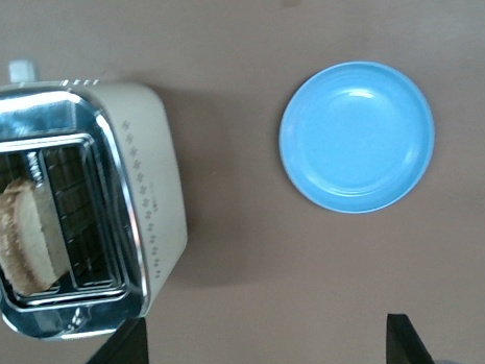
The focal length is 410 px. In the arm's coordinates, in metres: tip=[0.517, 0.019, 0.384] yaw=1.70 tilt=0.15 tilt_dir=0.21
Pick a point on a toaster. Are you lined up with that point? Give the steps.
Toaster: at (89, 140)
Spot straight below the gripper: (283, 151)
Offset right in the picture: about -0.169 m
Offset up in the picture: about 0.044 m
Picture right, in the arm's axes = (cos(yaw), sin(yaw)) = (cos(1.70), sin(1.70)) = (-0.129, 0.992)
Picture up, in the arm's axes = (-sin(yaw), cos(yaw)) = (-0.992, -0.129)
Move = offset right * picture right + offset up * picture up = -0.169 * (-0.129, 0.992) + 0.044 * (-0.992, -0.129) = (-0.022, -0.173) m
Goal = tip + move = (0.517, 0.019) + (-0.022, -0.173) = (0.495, -0.154) m
Length of the move = sqrt((-0.022)^2 + (-0.173)^2) = 0.174 m
Lined up (within 0.02 m)? 0.174 >= 0.02, so no
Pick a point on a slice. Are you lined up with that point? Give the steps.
Slice: at (28, 242)
Spot straight below the gripper: (283, 151)
Offset right in the picture: about -0.217 m
Offset up in the picture: about -0.037 m
Picture right, in the arm's axes = (cos(yaw), sin(yaw)) = (cos(1.70), sin(1.70)) = (-0.129, 0.992)
Picture up, in the arm's axes = (-sin(yaw), cos(yaw)) = (-0.992, -0.129)
Move = offset right * picture right + offset up * picture up = -0.217 * (-0.129, 0.992) + (-0.037) * (-0.992, -0.129) = (0.065, -0.210) m
Goal = tip + move = (0.517, 0.019) + (0.065, -0.210) = (0.582, -0.191) m
Length of the move = sqrt(0.065^2 + (-0.210)^2) = 0.220 m
Lined up (within 0.02 m)? 0.220 >= 0.02, so no
